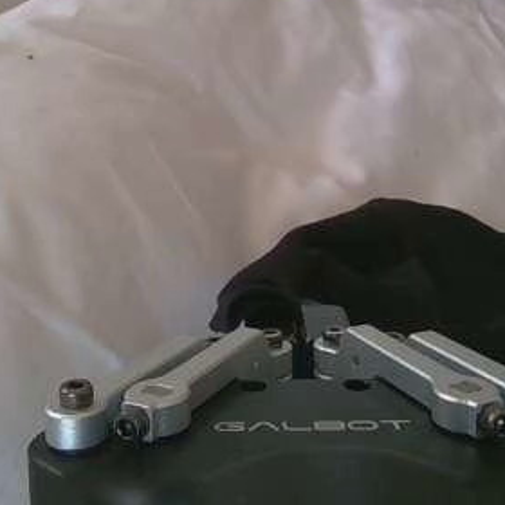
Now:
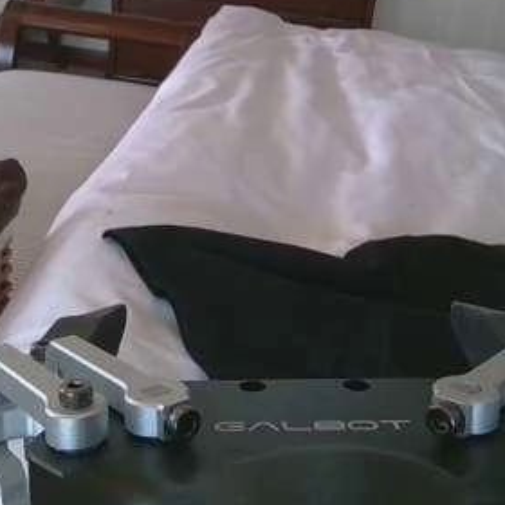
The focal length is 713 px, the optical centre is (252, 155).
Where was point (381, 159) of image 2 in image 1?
[390, 85]
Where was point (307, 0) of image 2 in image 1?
out of view
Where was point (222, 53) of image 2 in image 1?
out of view
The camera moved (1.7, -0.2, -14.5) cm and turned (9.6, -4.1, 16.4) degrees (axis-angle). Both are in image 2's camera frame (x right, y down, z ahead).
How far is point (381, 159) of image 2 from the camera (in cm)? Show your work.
Same point in image 1: (390, 85)
Lens distortion: small
With the camera's turn undone = (390, 85) rotated by (-9.6, 4.1, -16.4) degrees = (433, 159)
Shift in x = 433 − 381 = 52 px
Pixels from centre = 433 − 252 = 181 px
Depth = (focal length × move right − pixels from centre × move ahead) ÷ shift = (713 × 1.7 − 181 × (-14.5)) ÷ 52 = (1212.1 − (-2624.5)) ÷ 52 = 3836.6 ÷ 52 = 73.8 cm
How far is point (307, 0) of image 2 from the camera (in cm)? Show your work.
Same point in image 1: out of view, so can't triangulate
Depth by eye ≈ 306.4 cm
